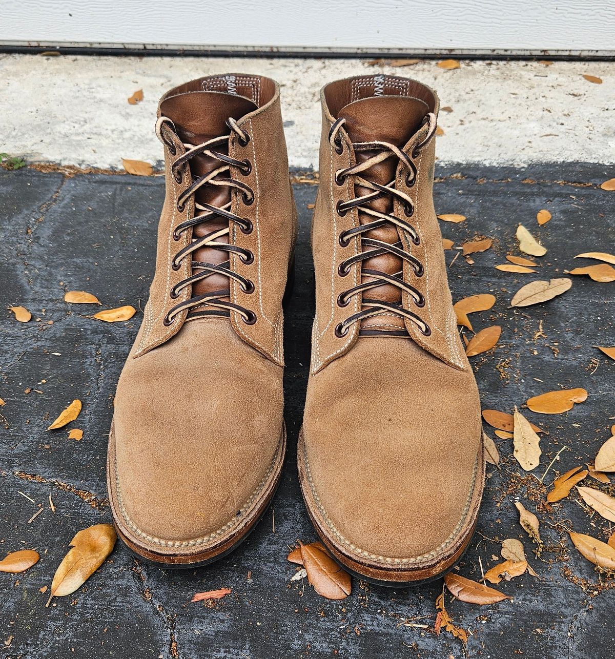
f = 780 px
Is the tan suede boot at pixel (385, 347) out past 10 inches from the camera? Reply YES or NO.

YES

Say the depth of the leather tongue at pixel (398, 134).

Approx. 18.7 inches

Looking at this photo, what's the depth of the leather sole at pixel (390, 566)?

Approx. 16.3 inches

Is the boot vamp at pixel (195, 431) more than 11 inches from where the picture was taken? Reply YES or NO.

YES

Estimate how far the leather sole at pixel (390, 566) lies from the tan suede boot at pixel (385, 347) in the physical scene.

Approx. 5.0 inches

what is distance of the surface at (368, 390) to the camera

Approx. 18.0 inches

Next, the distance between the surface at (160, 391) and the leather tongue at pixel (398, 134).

Approx. 8.3 inches

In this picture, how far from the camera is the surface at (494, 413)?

Approx. 20.4 inches

